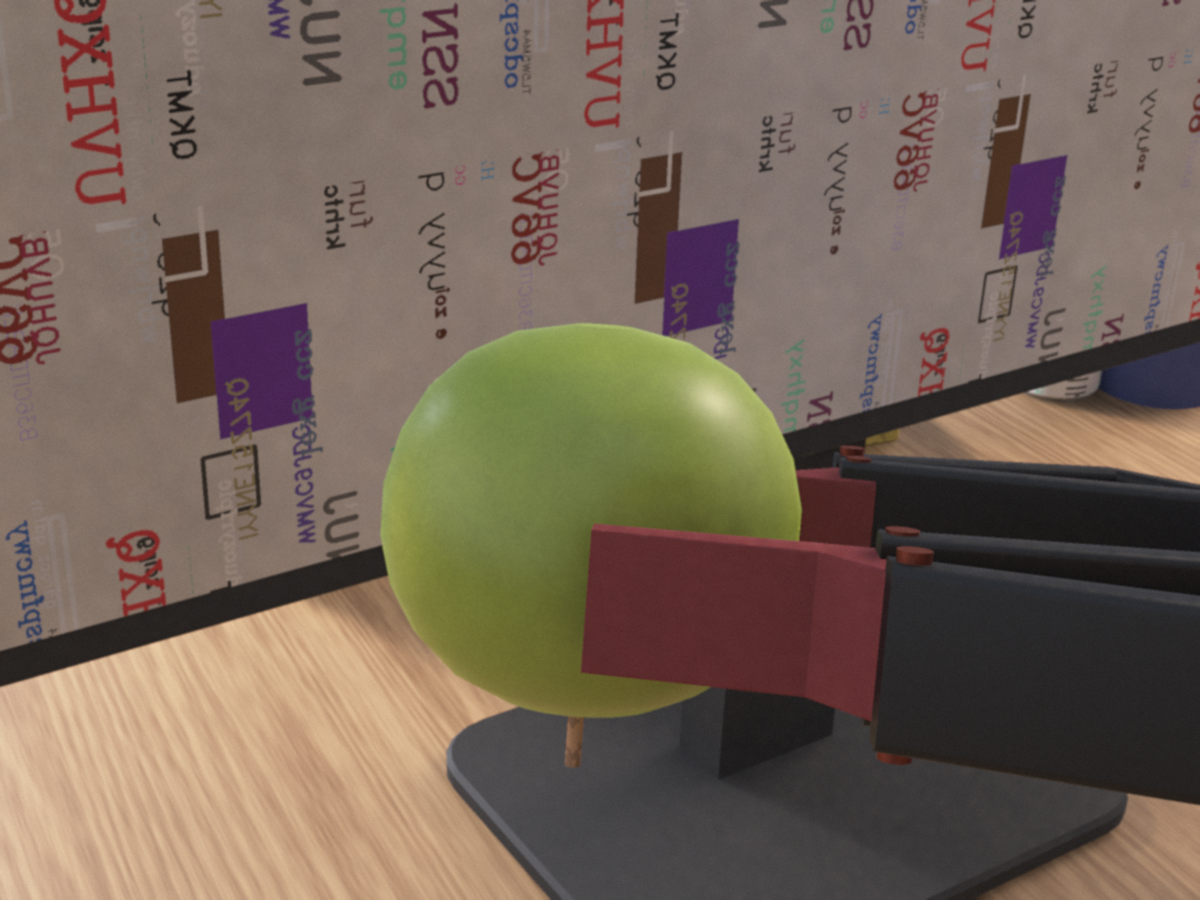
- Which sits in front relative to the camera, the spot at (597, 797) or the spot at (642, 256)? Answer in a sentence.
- Out of the spot at (597, 797) and the spot at (642, 256), closest to the camera is the spot at (642, 256).
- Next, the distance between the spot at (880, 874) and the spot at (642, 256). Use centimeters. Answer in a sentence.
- Going straight from the spot at (880, 874) to the spot at (642, 256) covers 23.9 centimeters.
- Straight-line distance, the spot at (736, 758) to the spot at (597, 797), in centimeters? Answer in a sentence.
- The straight-line distance between the spot at (736, 758) and the spot at (597, 797) is 5.5 centimeters.
